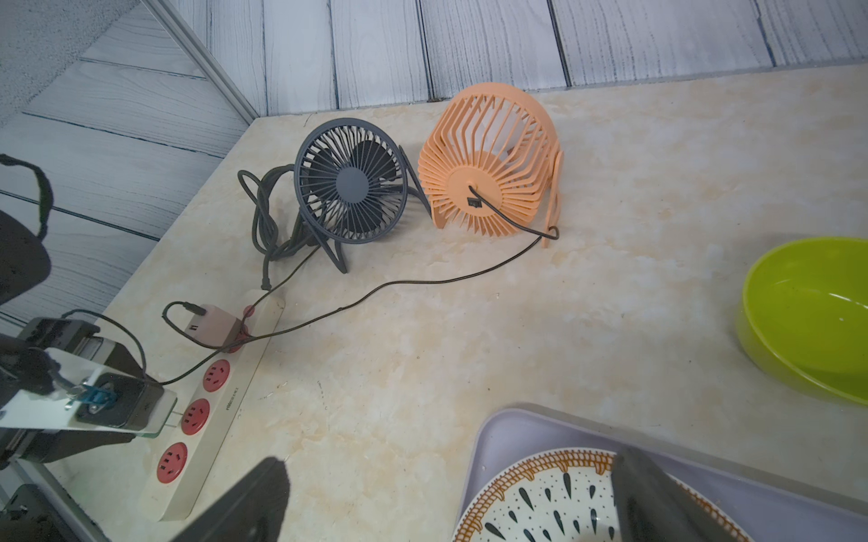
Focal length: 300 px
(1) How far is the orange fan at pixel x=492, y=145 away from the cream power strip at pixel x=182, y=465?
A: 0.442 meters
B: 0.225 meters
Solution: A
(2) How far back from the lens is the orange fan at pixel x=492, y=145?
A: 0.456 meters
B: 0.723 meters
C: 0.287 meters
D: 0.181 meters
Solution: C
(3) Where along the depth axis is the cream power strip at pixel x=182, y=465, counting from the camera?
A: 0.159 meters
B: 0.078 meters
C: 0.321 meters
Solution: C
(4) the orange fan at pixel x=492, y=145, width
A: 0.143 meters
B: 0.237 meters
Solution: A
